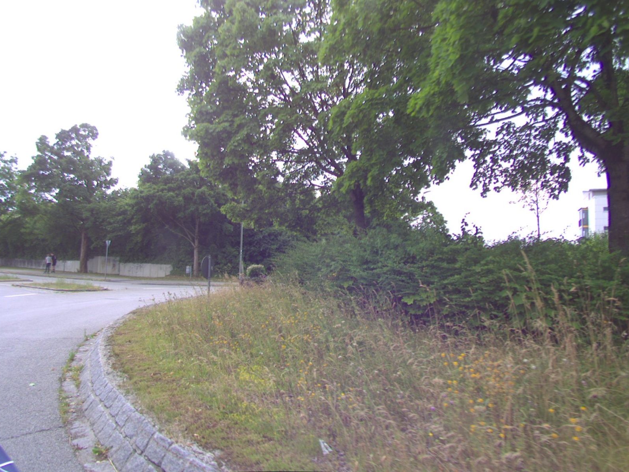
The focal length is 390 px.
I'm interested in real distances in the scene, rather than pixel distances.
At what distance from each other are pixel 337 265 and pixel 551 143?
15.9 feet

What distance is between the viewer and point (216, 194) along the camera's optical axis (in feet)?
91.4

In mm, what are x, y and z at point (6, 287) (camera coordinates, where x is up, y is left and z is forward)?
(-2587, 15860, 19043)

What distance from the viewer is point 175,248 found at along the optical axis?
31086 millimetres

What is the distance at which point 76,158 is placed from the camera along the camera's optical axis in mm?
32768

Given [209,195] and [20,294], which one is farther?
[209,195]

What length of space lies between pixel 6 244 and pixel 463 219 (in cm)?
5323

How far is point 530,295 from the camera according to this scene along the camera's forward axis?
451cm

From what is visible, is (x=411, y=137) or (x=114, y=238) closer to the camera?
(x=411, y=137)

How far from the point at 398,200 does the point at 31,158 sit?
34997 mm

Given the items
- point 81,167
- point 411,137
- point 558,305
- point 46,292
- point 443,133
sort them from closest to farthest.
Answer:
1. point 558,305
2. point 443,133
3. point 411,137
4. point 46,292
5. point 81,167

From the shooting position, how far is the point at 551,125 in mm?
7624

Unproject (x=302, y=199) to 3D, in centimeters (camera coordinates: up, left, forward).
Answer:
(138, 50, 1504)

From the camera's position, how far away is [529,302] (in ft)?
15.1

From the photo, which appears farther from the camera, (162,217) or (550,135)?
(162,217)

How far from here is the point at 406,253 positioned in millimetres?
5734

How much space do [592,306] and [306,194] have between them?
11305mm

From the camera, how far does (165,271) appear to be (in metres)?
31.8

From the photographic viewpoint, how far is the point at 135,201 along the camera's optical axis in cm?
2683

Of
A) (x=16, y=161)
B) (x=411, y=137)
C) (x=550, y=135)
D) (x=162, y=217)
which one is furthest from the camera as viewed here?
(x=16, y=161)

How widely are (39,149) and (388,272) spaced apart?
123ft

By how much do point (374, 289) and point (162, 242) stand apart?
28.0 metres

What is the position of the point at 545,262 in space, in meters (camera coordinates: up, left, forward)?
(-0.30, -2.71, 4.86)
